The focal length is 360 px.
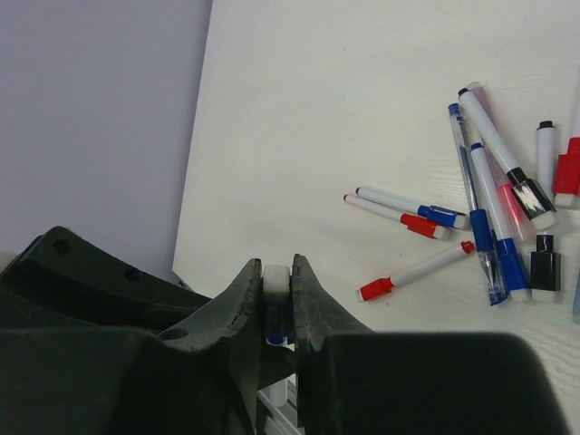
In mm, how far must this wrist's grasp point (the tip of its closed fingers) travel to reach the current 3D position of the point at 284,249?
279

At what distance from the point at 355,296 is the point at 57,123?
0.545 m

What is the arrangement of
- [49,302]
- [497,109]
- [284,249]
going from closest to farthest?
[49,302], [497,109], [284,249]

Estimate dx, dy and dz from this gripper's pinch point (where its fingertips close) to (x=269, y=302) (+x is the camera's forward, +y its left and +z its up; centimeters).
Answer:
(-2.1, 0.3, -1.0)

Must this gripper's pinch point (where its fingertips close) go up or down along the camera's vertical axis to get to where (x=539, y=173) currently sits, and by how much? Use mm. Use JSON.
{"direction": "up", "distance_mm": 48}

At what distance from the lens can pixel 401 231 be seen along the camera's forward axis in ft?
0.986

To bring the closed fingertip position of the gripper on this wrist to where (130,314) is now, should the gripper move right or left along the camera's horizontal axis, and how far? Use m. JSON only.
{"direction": "left", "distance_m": 0.064}

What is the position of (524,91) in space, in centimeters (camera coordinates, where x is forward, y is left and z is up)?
(23.3, -15.3, 8.5)

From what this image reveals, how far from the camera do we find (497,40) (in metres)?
0.249

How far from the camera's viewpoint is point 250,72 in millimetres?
532

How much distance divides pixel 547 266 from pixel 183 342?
0.219 metres

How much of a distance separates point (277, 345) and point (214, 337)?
7.8cm

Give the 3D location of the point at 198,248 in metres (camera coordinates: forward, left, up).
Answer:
(0.618, 0.160, -0.049)

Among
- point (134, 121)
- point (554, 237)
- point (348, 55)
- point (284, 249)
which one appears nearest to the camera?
point (554, 237)

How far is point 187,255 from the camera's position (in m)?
0.660

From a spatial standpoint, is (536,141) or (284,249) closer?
(536,141)

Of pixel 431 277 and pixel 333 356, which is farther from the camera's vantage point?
pixel 431 277

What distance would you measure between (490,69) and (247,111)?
1.139 feet

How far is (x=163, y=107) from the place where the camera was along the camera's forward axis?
660 millimetres

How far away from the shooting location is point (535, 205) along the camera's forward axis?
0.205 metres

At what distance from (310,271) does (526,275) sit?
0.547 ft

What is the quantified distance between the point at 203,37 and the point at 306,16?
0.324 m

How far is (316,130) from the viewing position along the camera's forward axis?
15.71 inches

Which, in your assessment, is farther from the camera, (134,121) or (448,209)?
(134,121)

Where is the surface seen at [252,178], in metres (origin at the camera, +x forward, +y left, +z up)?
(0.500, 0.055, 0.057)

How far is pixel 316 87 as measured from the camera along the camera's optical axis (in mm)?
406

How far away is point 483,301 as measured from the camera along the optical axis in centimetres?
24.2
